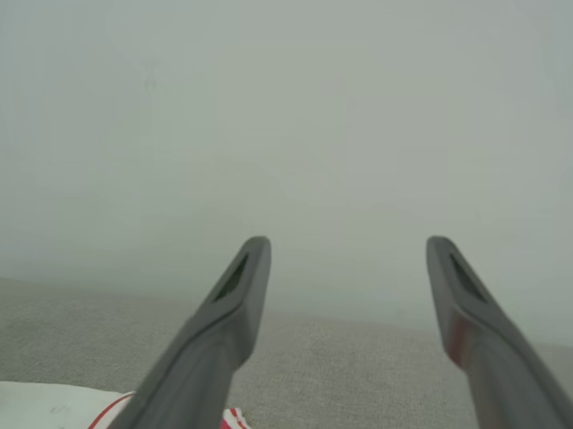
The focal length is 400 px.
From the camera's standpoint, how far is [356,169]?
56.2 cm

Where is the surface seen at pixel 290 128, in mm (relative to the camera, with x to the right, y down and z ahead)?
(8, -126, 576)

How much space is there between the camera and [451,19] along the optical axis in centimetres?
47.3

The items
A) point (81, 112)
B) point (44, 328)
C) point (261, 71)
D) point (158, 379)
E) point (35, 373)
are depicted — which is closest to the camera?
point (158, 379)

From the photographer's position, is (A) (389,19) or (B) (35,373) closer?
(B) (35,373)

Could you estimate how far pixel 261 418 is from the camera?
29.2 cm

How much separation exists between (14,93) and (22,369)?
1.732 feet

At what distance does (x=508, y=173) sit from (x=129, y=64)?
1.886ft

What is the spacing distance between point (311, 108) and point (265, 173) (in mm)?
120

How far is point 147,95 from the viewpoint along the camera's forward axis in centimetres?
63.1

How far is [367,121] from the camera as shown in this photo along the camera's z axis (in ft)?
1.771

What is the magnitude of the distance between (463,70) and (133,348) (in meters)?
0.498

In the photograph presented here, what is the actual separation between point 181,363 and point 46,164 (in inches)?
30.23

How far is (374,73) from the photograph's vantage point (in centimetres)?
52.0

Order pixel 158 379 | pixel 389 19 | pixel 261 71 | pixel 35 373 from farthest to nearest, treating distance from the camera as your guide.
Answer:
1. pixel 261 71
2. pixel 389 19
3. pixel 35 373
4. pixel 158 379

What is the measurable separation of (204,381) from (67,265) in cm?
80.8

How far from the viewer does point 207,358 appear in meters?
0.076

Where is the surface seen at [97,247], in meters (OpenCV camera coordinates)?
(-0.332, 0.060, 0.742)

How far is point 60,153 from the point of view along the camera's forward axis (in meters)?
0.710

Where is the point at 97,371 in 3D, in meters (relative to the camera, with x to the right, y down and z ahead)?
(-0.160, 0.135, 0.351)

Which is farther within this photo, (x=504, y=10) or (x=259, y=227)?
(x=259, y=227)

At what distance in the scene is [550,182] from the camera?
1.590 feet
